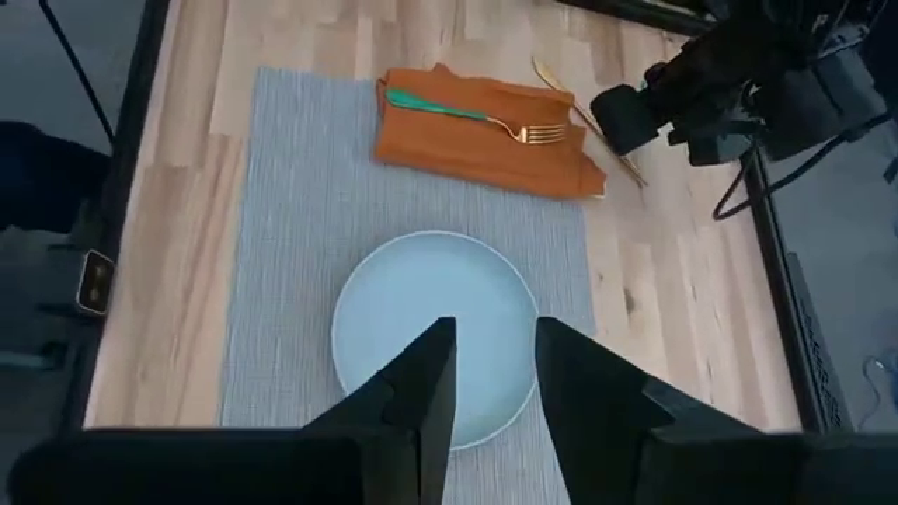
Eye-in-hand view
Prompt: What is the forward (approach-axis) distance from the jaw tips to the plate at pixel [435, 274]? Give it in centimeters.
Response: About 31.5 centimeters.

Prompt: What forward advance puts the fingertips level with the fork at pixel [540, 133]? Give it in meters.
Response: About 0.426 meters.

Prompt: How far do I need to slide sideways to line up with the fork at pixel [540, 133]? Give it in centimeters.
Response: Right 8.9 centimeters.

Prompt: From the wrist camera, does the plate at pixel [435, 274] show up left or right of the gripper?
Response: Left.

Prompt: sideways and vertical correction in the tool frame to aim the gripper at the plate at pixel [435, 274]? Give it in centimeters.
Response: Left 2.6 centimeters; down 11.8 centimeters.

